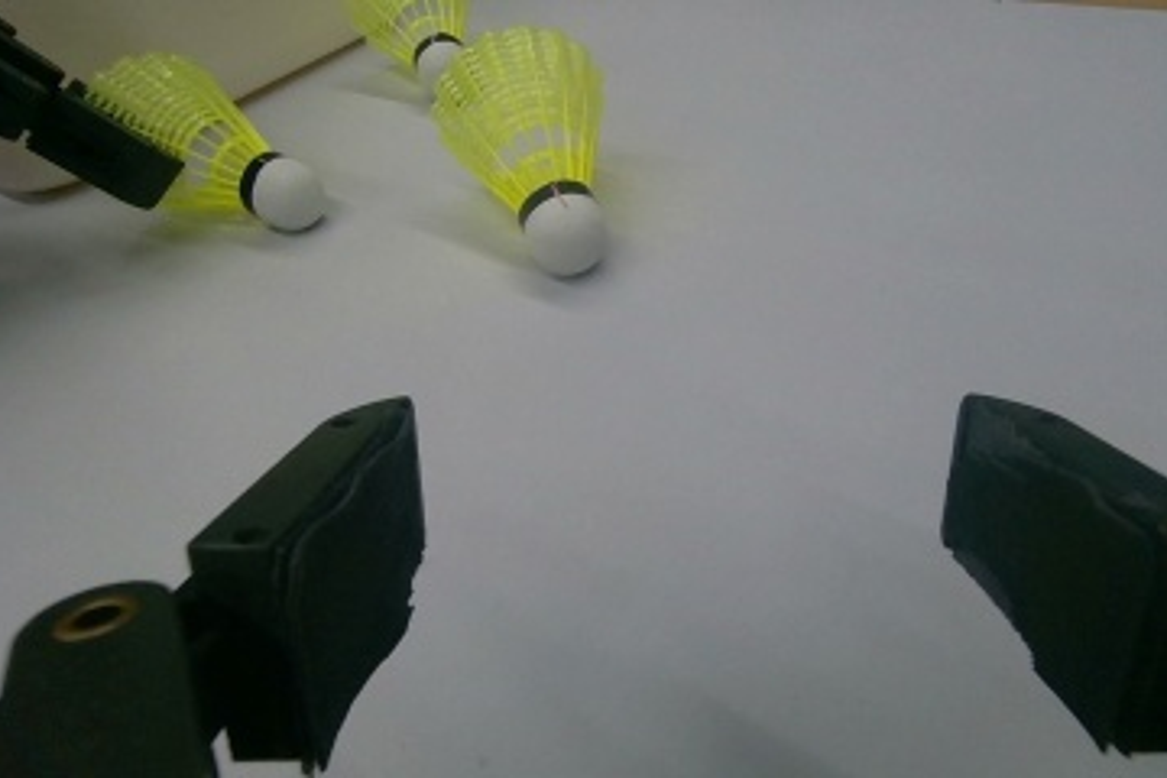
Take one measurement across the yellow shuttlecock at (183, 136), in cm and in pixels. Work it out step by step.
True size ≈ 8.3 cm
Endpoints: (112, 67), (280, 230)
Apparent size = √((280 − 112)² + (230 − 67)²) = 234 px
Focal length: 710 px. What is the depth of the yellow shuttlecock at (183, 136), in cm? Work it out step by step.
Depth = focal length × true size / apparent size = 710 × 8.3 / 234 = 25.2 cm
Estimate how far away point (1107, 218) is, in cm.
23.1
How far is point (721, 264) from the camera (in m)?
0.235
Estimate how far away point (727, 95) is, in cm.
32.1
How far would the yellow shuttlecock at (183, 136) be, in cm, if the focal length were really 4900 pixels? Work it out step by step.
Depth = focal length × true size / apparent size = 4900 × 8.3 / 234 = 173.8 cm
